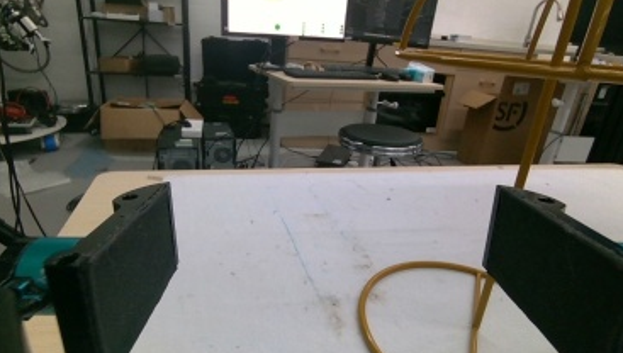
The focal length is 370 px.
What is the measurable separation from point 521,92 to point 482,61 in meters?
2.81

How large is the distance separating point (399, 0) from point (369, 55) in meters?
0.32

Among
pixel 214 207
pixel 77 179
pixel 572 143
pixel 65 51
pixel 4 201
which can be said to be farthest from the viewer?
pixel 65 51

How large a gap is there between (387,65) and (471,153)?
912 millimetres

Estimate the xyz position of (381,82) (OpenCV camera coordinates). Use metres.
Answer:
(0.315, -0.429, 1.703)

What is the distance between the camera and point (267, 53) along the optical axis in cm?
285.5

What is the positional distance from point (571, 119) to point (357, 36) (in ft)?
5.12

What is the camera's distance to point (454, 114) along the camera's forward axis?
9.959ft

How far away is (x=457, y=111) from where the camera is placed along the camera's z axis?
3.03 metres

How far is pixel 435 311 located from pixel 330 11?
179.4cm

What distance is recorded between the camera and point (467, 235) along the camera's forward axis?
15.51 inches

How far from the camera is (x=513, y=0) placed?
3.34m

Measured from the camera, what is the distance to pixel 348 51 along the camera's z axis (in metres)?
2.68

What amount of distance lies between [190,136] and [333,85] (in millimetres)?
662

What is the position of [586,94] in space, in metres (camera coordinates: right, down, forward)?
(1.754, -0.525, 2.437)

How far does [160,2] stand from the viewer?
2.84m

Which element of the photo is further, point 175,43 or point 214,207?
point 175,43

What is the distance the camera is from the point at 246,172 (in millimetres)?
504

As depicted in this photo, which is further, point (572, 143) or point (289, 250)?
point (572, 143)

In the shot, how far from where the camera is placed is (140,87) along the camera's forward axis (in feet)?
10.08

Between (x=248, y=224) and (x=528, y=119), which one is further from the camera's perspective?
(x=528, y=119)

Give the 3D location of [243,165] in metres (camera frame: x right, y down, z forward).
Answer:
(-0.423, -0.068, 2.265)

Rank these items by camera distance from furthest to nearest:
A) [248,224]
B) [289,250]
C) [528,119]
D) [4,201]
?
[528,119], [4,201], [248,224], [289,250]
